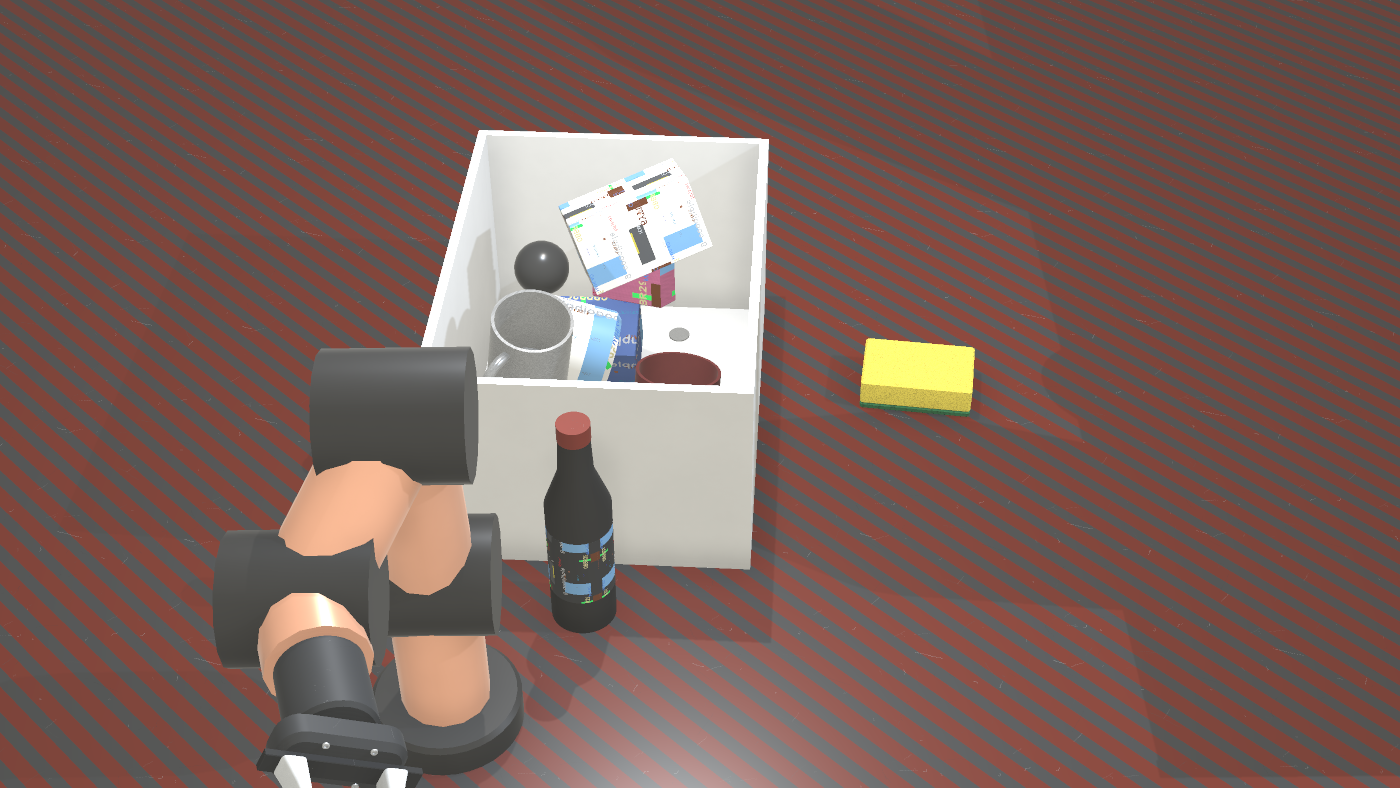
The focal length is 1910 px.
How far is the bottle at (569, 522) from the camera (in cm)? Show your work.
True size ≈ 5.8 cm
Edges: (545, 524), (612, 520)
Apparent size = √((612 - 545)² + (524 - 520)²) = 67 px
Depth = focal length · true size / apparent size = 1910 · 5.8 / 67 = 165.3 cm
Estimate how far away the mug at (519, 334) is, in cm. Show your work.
True size ≈ 7.6 cm
Edges: (490, 331), (571, 340)
Apparent size = √((571 - 490)² + (340 - 331)²) = 81 px
Depth = focal length · true size / apparent size = 1910 · 7.6 / 81 = 179.2 cm
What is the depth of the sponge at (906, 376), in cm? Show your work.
True size ≈ 11.3 cm
Edges: (862, 372), (972, 382)
Apparent size = √((972 - 862)² + (382 - 372)²) = 110 px
Depth = focal length · true size / apparent size = 1910 · 11.3 / 110 = 196.2 cm
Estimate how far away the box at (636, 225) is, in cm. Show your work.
True size ≈ 12.3 cm
Edges: (577, 250), (695, 201)
Apparent size = √((695 - 577)² + (250 - 201)²) = 128 px
Depth = focal length · true size / apparent size = 1910 · 12.3 / 128 = 183.5 cm
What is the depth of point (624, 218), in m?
1.833
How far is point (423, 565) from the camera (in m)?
1.474
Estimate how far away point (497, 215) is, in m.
2.040
